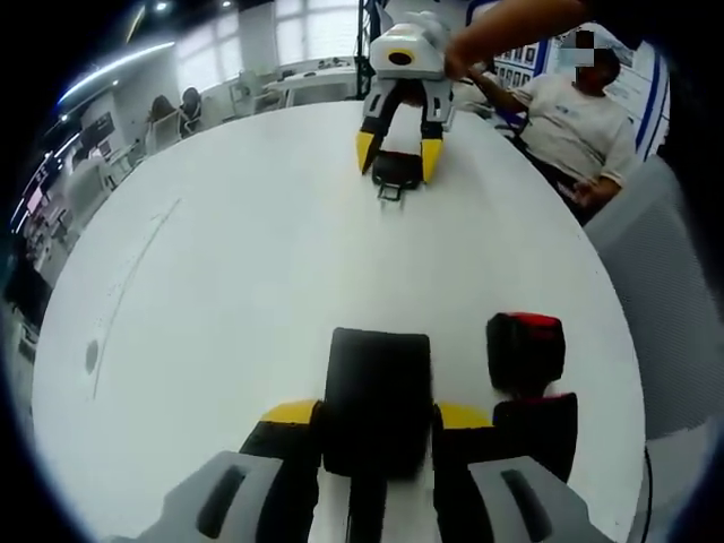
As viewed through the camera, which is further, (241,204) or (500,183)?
(500,183)

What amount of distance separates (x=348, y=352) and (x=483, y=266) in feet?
0.455

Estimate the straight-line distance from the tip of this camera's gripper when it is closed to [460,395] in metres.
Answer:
0.054

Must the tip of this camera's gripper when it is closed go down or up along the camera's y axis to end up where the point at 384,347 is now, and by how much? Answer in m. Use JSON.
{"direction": "up", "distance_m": 0.033}

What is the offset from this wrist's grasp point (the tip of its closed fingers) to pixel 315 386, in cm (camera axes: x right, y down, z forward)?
(-3.8, -0.3, 1.7)

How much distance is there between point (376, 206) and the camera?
22.1 centimetres

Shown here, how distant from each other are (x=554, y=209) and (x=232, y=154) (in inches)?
20.23

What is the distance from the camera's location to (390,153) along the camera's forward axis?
0.757ft

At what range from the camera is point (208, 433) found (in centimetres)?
10.7

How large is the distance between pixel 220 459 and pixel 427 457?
0.351 ft

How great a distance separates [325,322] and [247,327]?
5.6 centimetres

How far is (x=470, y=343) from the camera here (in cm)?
15.1

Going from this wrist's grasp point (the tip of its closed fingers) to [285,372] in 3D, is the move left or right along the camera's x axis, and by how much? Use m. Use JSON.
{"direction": "left", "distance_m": 0.057}

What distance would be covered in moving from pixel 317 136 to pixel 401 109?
0.259m

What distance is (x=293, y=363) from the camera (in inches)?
5.48

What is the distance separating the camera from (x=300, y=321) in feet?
0.508

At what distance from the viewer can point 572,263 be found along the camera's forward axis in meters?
0.199

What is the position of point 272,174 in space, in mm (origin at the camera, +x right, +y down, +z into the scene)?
(-127, -149, 259)

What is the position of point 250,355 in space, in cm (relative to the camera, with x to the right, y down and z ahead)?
(-8.0, 4.1, 14.0)

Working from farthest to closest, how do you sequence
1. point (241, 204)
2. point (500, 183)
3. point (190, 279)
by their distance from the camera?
1. point (500, 183)
2. point (241, 204)
3. point (190, 279)

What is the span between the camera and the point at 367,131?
0.228 meters

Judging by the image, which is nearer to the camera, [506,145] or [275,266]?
[275,266]

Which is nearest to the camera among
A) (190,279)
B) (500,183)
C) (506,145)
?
(190,279)

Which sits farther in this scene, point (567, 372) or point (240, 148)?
point (240, 148)

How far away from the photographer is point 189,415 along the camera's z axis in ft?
0.364

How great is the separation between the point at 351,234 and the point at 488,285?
0.120 m

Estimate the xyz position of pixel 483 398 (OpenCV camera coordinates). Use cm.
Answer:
(7.0, 6.7, 13.1)
